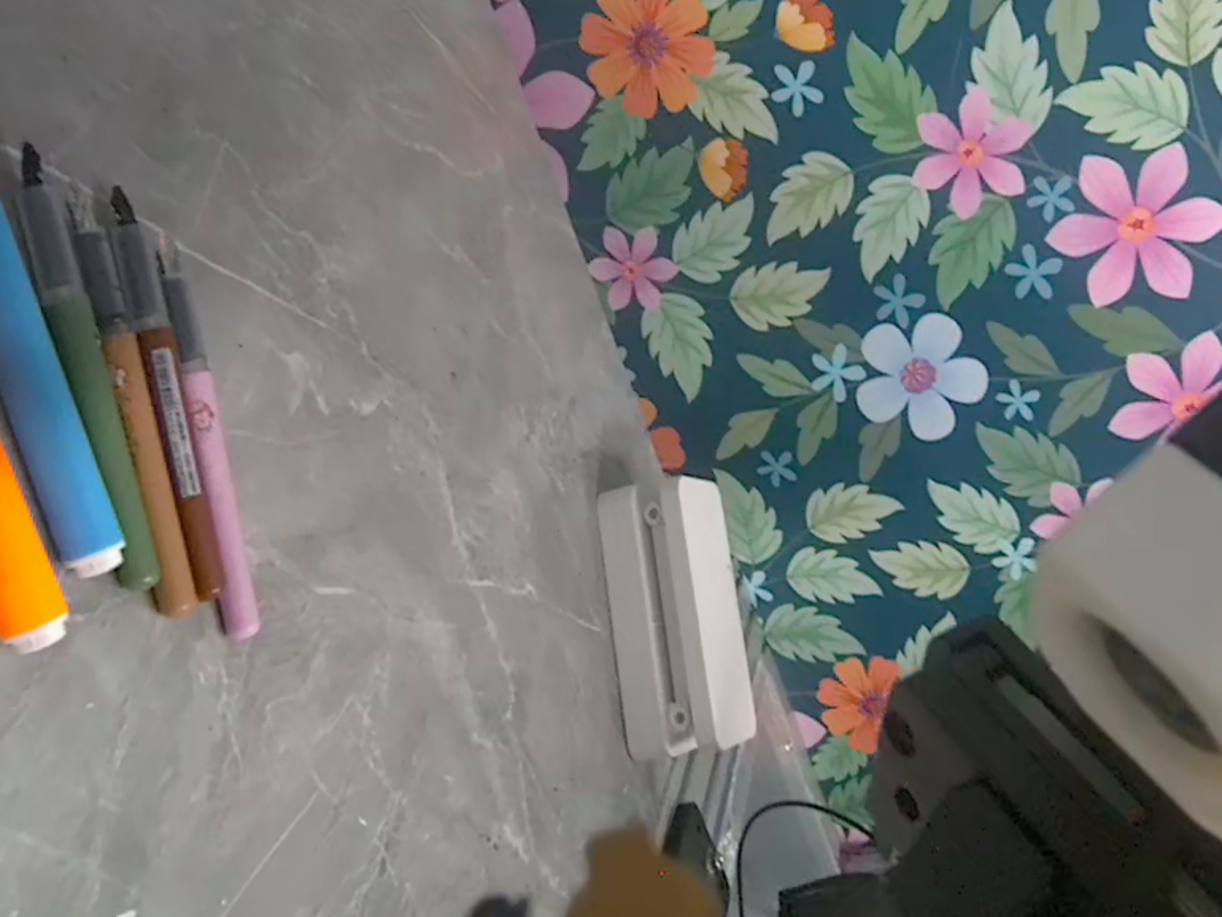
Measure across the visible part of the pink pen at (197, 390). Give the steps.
Real size ≈ 12.3 cm
Endpoints: (169, 240), (245, 640)
Apparent size = √((245 - 169)² + (640 - 240)²) = 407 px
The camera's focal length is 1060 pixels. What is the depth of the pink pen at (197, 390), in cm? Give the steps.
Distance from the camera = focal length × real size / apparent size = 1060 × 12.3 / 407 = 32.0 cm
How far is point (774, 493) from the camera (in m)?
0.80
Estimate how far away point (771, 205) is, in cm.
72.0
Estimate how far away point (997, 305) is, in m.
0.71
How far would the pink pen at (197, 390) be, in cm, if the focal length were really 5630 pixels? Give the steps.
Distance from the camera = focal length × real size / apparent size = 5630 × 12.3 / 407 = 170.1 cm
